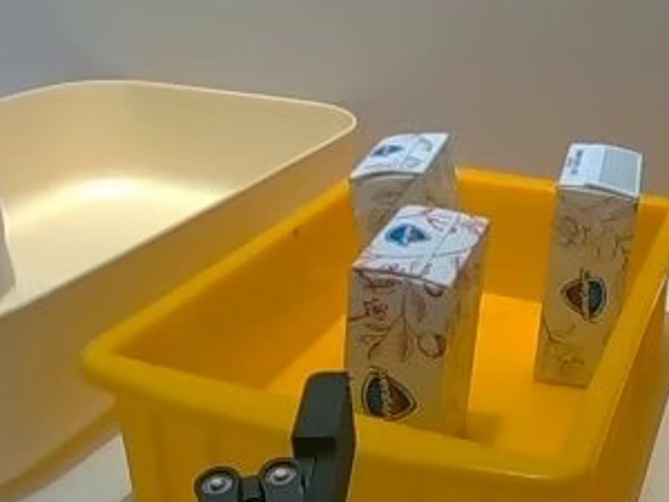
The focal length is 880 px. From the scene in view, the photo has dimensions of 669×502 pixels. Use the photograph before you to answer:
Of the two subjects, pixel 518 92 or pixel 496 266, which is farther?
pixel 518 92

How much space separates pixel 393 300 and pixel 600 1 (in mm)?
273

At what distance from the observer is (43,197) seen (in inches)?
25.69

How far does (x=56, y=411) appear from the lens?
37.0cm

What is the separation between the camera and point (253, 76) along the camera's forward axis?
24.27 inches

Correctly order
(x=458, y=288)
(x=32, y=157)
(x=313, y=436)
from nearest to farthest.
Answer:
(x=313, y=436) < (x=458, y=288) < (x=32, y=157)

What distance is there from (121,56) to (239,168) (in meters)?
0.126

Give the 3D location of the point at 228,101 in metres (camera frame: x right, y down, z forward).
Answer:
(-0.071, -0.103, 0.622)

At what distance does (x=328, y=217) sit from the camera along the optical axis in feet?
1.460

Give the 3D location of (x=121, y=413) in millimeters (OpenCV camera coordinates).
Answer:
(-72, 56, 320)

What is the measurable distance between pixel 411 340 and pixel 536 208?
0.628 ft

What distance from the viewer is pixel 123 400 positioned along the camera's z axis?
313mm

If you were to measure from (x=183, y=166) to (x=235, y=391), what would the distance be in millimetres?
393

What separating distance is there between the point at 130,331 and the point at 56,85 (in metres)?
0.377

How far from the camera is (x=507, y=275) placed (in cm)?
48.3

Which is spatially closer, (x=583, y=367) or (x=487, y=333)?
(x=583, y=367)

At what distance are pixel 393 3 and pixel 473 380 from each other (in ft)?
0.823

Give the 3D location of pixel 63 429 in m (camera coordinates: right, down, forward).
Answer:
(-0.107, 0.071, 0.375)

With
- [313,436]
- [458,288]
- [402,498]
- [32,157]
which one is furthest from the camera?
[32,157]

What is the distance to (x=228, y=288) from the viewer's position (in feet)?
1.237

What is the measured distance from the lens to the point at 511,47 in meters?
0.512

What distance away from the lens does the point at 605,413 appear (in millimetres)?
265
